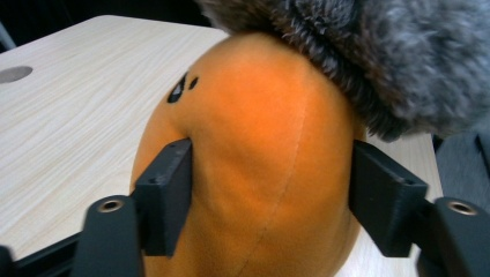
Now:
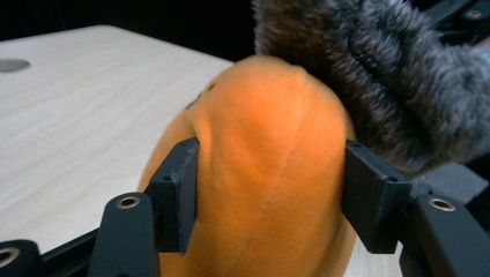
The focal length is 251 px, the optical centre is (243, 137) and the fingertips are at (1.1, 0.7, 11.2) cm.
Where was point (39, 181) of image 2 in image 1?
[48, 188]
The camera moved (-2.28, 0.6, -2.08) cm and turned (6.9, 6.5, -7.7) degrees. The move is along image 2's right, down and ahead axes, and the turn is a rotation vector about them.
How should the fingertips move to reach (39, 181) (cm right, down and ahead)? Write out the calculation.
Match in image 1: (48, 188)
Lens distortion: small
With the camera's turn undone = (48, 188) rotated by (-6.9, -6.5, 7.7) degrees = (-17, 195)
Disparity in x = -17 - 39 = -56 px
Pixels from centre = -17 - 243 = -260 px
Depth = (focal length * move right - pixels from centre * move ahead) / disparity = (251 * (-2.28) - (-260) * (-2.08)) / (-56) = (-572.28 - 540.8) / (-56) = -1113.08 / (-56) = 19.9 cm
Right of the camera ≈ -16.4 cm
Down from the camera ≈ 3.5 cm
From the fingertips = (right, down, depth) - fingertips = (-16.4, 3.5, 19.9) - (1.1, 0.7, 11.2) = (-17.5, 2.8, 8.7) cm
Between the fingers? no
